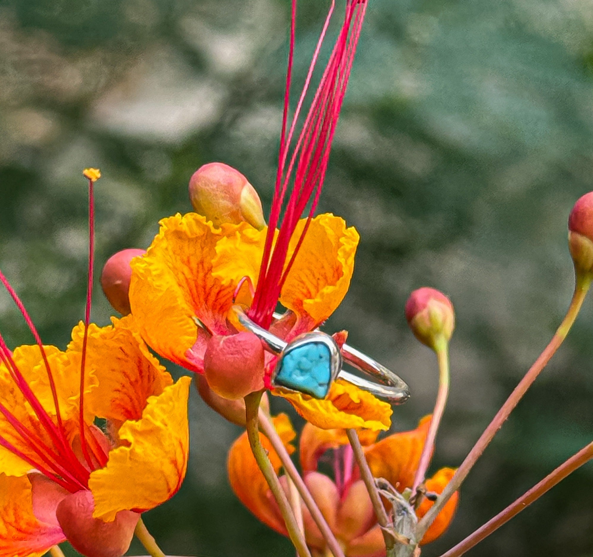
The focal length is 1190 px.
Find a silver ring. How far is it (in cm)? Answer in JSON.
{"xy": [323, 365], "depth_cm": 12.8}
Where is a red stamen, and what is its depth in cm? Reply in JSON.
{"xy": [86, 318], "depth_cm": 14.0}
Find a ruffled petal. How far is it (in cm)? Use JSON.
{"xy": [180, 286], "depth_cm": 14.1}
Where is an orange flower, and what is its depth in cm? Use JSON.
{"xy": [213, 280], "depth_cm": 14.3}
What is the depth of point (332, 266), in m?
0.14
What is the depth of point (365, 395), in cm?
13.6
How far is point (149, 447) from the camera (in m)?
0.13
